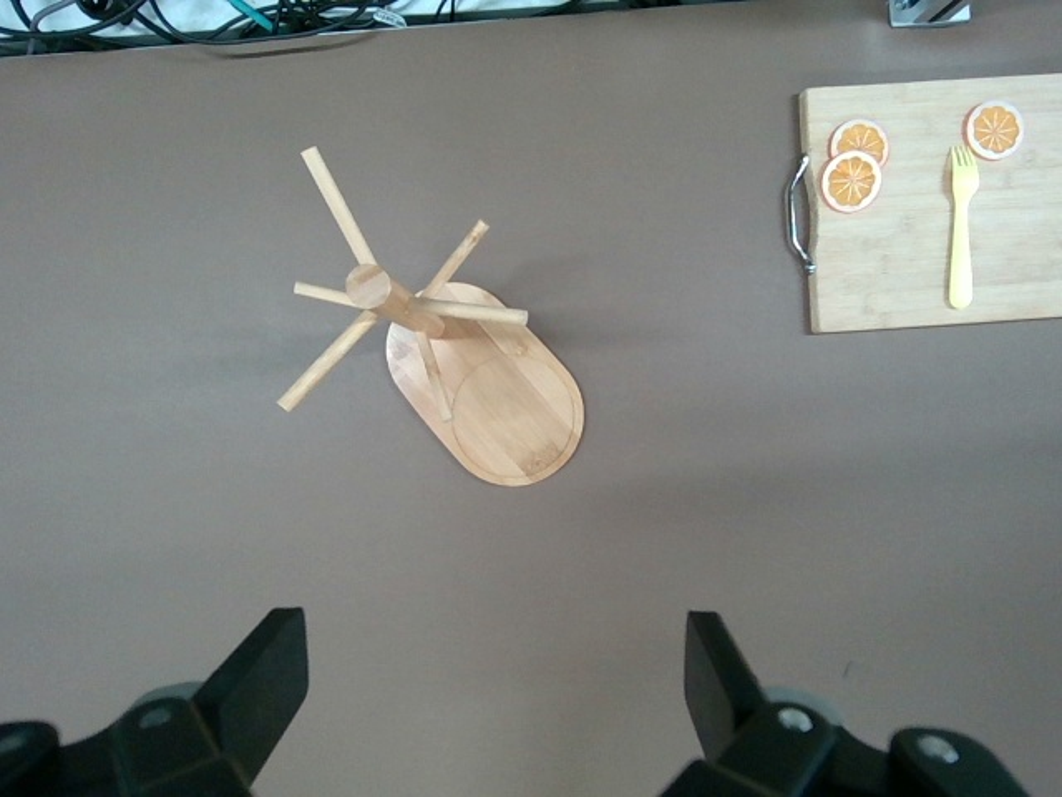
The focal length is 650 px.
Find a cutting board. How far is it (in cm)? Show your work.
Location: (880, 278)
Edge pixels: (929, 81), (942, 325)
Apparent size = √((942 − 929)² + (325 − 81)²) = 244 px
Real size ≈ 24.0 cm
Distance = focal length × real size ÷ apparent size = 650 × 24.0 ÷ 244 = 63.9 cm
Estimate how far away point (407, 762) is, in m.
0.649
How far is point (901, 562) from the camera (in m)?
0.663
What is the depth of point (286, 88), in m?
0.616
